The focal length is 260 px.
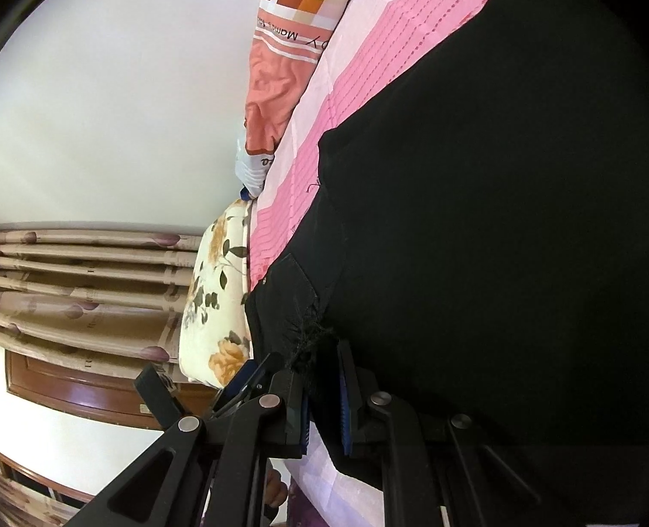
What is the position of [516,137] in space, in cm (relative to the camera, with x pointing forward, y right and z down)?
(7.2, 7.2, -4.9)

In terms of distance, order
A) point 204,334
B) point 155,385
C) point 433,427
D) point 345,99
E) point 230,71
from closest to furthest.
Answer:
point 433,427 → point 155,385 → point 345,99 → point 230,71 → point 204,334

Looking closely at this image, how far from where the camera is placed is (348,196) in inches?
6.93

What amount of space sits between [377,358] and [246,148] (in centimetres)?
60.1

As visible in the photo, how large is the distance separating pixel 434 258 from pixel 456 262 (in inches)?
0.51

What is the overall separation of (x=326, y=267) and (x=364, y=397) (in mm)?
134

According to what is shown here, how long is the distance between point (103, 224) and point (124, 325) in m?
0.535

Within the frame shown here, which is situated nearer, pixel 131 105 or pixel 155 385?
pixel 155 385

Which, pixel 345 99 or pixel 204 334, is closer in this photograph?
pixel 345 99

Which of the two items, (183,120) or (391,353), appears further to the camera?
(183,120)

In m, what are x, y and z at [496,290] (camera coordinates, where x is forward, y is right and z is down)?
(0.082, 0.064, 0.009)

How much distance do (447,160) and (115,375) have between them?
1356 millimetres

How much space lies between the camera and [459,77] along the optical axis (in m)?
0.093

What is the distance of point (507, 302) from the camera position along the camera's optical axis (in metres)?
0.077

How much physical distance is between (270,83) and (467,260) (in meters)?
0.517

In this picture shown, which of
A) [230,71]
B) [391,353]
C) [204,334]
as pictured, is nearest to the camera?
[391,353]

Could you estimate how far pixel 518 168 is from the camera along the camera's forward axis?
7.3 centimetres

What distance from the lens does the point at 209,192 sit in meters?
0.951

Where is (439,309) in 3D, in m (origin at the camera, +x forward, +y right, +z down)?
(0.107, 0.050, 0.020)

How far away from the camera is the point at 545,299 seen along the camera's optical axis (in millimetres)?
63

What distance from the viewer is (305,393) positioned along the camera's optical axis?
8.7 cm

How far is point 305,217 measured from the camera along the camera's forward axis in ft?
0.819

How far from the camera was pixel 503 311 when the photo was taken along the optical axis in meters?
0.078
